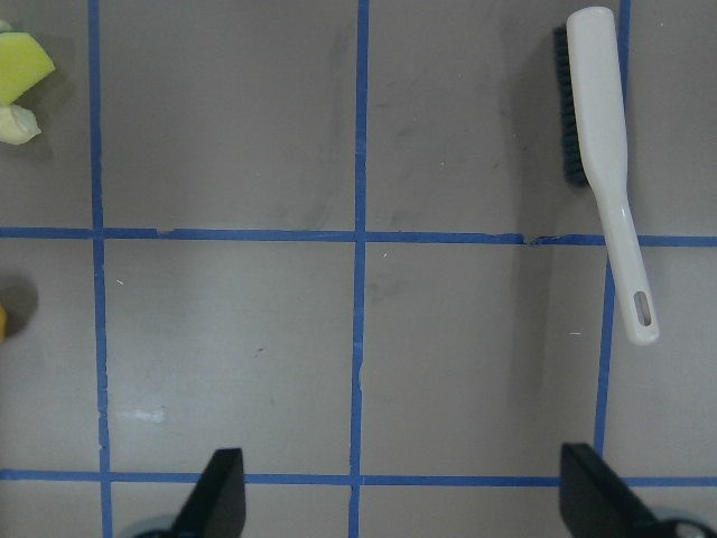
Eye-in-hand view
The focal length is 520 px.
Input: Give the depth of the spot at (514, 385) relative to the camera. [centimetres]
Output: 49.9 centimeters
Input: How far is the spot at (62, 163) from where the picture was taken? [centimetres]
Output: 47.6 centimeters
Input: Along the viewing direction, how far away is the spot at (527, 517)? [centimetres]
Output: 51.2 centimeters
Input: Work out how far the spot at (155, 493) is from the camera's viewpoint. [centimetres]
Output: 50.7 centimeters
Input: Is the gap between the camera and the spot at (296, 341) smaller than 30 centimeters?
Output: No
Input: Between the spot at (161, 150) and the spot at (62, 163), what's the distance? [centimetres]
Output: 9.3 centimeters
